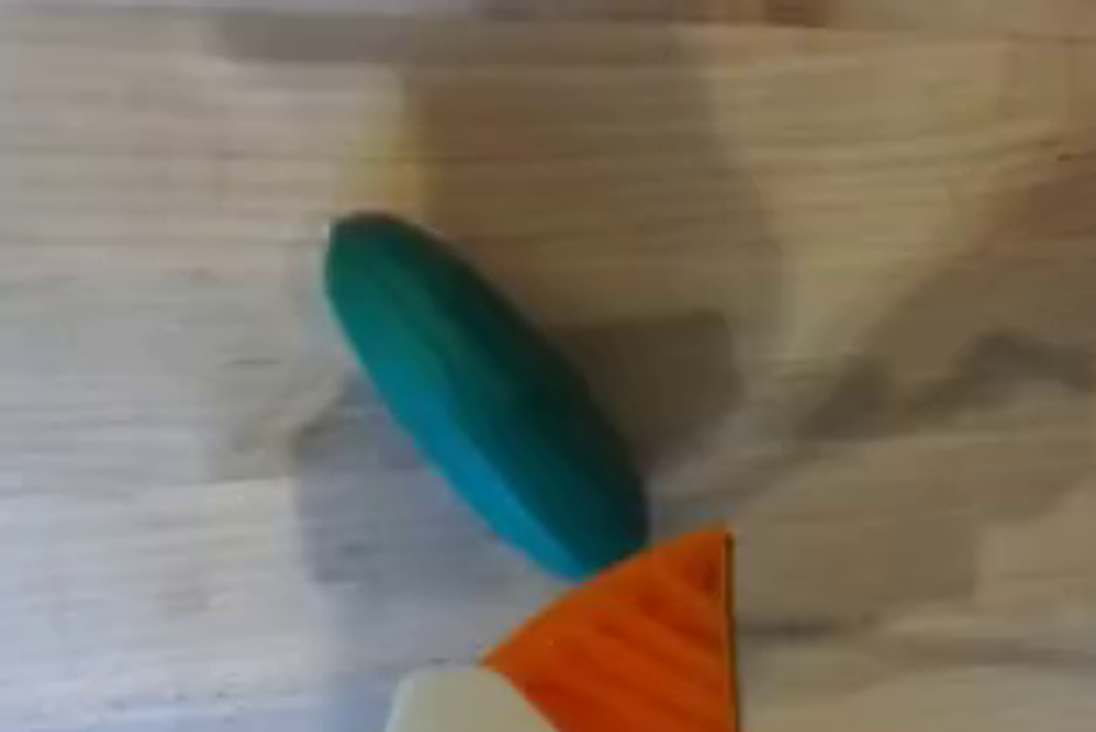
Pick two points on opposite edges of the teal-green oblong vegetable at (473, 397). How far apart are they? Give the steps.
Actual size ≈ 3.3 cm
Opposite edges: (419, 448), (542, 333)
Apparent size = √((542 − 419)² + (448 − 333)²) = 168 px
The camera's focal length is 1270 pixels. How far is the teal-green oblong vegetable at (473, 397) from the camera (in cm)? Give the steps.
Distance = focal length × actual size ÷ apparent size = 1270 × 3.3 ÷ 168 = 24.9 cm
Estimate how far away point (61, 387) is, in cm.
24.9
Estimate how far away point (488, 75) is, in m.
0.255
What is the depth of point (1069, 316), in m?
0.313
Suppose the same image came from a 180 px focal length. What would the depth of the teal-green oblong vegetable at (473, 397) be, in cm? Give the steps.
Distance = focal length × actual size ÷ apparent size = 180 × 3.3 ÷ 168 = 3.5 cm
